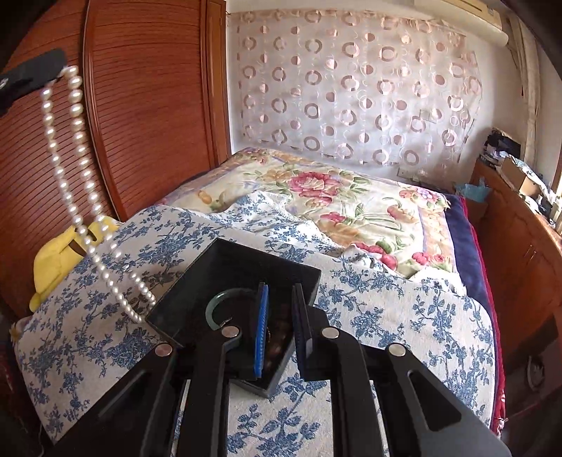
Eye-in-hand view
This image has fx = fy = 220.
1. distance camera the point at column 425, row 169
Use inches.
Around 61.4 inches.
2. Tell me: the point at column 115, row 333 or the point at column 464, row 248, which is nearer the camera?
The point at column 115, row 333, I think.
3. Along the camera's optical axis, how much farther is the point at column 440, row 263 than the point at column 203, row 356, in inches?
The point at column 440, row 263 is farther by 23.1 inches.
4. How far does the camera sit from the point at column 331, row 64, in inches?
53.8 inches.
5. Is it more than 40 inches from the camera to the point at column 464, row 262? Answer yes or no.
No.
